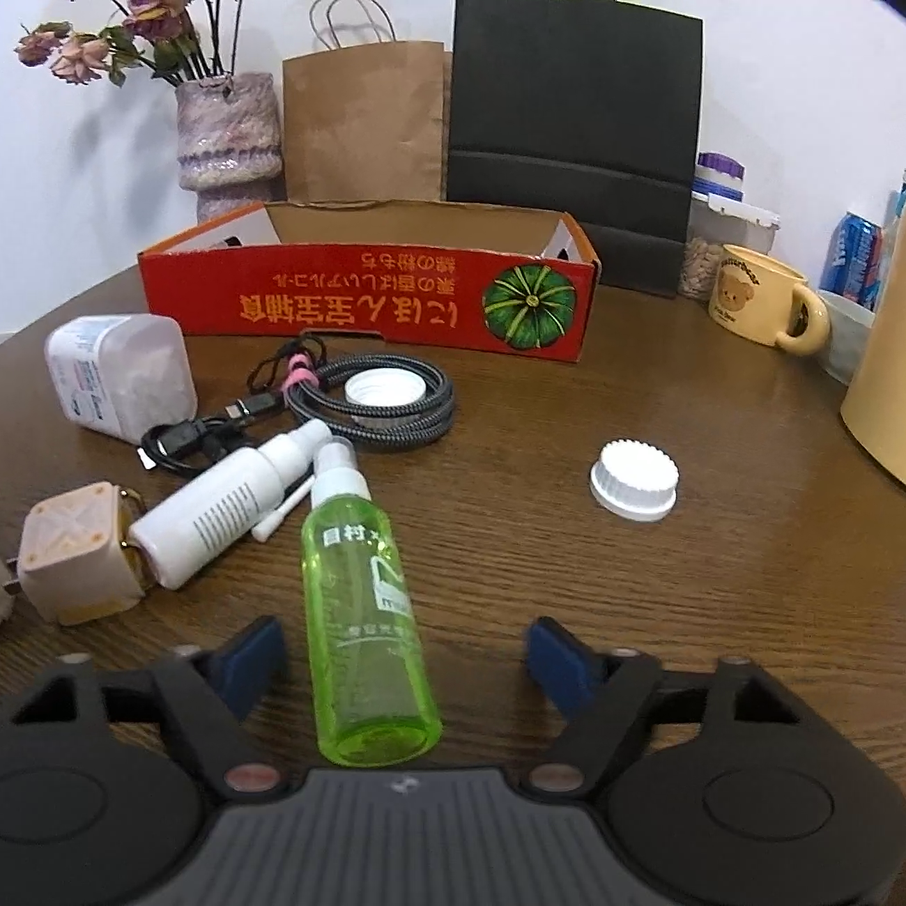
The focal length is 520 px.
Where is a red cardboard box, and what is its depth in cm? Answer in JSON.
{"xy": [371, 293], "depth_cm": 32.0}
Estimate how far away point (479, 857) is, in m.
0.043
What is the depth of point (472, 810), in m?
0.050
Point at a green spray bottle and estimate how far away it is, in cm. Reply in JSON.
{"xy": [368, 614], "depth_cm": 13.7}
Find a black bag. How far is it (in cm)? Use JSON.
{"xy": [573, 126], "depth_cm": 39.3}
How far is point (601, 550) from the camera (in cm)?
19.9
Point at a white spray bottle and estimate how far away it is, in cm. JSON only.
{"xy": [228, 506], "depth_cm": 18.3}
